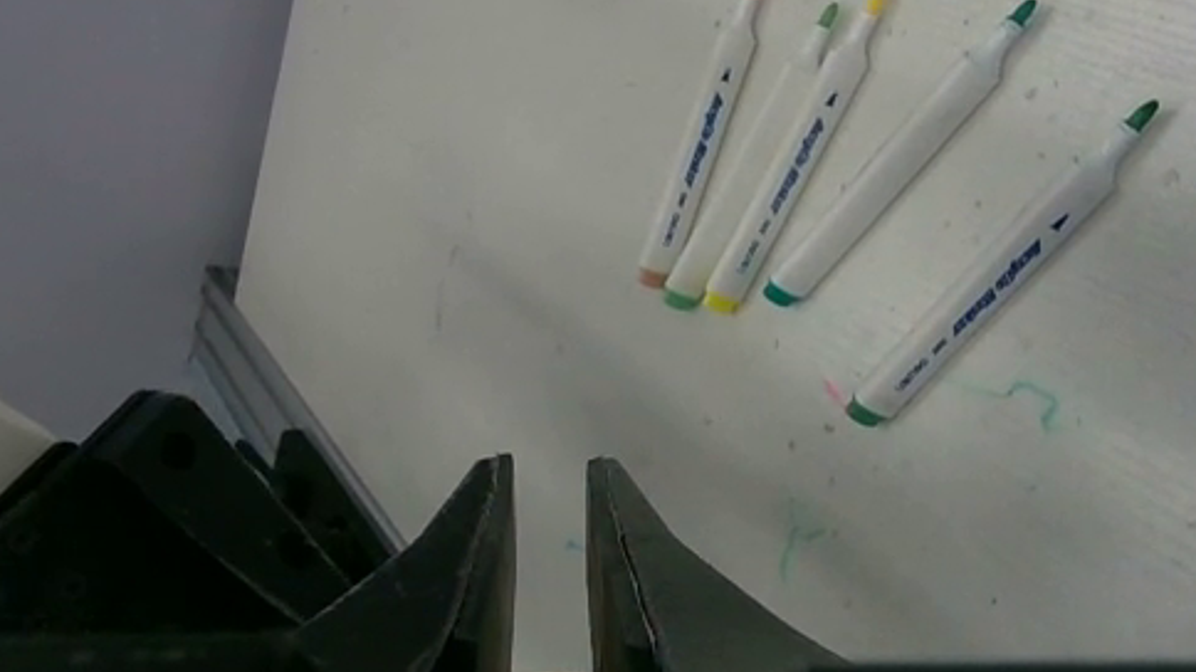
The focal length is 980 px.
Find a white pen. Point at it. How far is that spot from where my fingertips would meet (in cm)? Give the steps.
Where the fingertips would meet: at (551, 434), depth ≈ 14.9 cm
White pen: at (1088, 184), depth ≈ 23.4 cm
Ahead = object depth - fingertip depth = 23.4 - 14.9 = 8.5 cm
Right of the fingertips ≈ 12.9 cm
Down from the fingertips ≈ -5.0 cm
Distance = √(ahead² + right² + down²) = √(8.5² + 12.9² + (-5.0)²) = 16.2 cm
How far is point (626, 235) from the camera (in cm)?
37.5
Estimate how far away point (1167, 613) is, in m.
0.224
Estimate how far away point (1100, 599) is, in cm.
23.6
